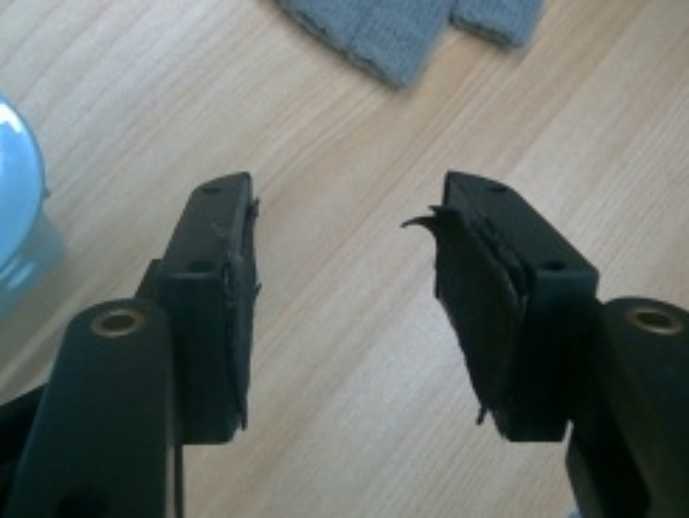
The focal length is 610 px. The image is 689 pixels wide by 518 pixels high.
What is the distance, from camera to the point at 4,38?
17.9 centimetres

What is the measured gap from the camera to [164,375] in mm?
67

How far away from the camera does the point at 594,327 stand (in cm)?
7.8

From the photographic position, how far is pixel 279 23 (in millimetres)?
202

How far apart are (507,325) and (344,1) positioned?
153 millimetres

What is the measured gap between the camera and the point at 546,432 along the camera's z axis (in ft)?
0.29

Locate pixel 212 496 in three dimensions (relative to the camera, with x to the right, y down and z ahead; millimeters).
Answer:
(-38, 68, 174)

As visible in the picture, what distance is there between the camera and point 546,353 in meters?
0.08

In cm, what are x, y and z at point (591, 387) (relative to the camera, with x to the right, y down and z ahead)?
(3.1, 1.6, 7.9)

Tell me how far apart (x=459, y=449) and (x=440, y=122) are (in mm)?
108

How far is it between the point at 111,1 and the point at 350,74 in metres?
0.08

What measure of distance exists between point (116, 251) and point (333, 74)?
9.2cm

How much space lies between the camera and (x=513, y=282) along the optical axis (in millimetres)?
84

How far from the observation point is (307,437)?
0.18m

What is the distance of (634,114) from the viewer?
9.14 inches

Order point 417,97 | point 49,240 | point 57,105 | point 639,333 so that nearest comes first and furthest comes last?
point 639,333, point 49,240, point 57,105, point 417,97

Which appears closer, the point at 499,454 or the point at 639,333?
the point at 639,333

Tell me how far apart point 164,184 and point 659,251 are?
17.4 centimetres

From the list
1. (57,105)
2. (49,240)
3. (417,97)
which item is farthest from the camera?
(417,97)

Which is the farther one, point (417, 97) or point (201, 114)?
point (417, 97)

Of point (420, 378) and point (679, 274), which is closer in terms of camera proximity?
point (420, 378)

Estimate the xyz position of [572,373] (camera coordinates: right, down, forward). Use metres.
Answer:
(0.030, 0.015, 0.084)

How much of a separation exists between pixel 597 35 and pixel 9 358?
0.23m
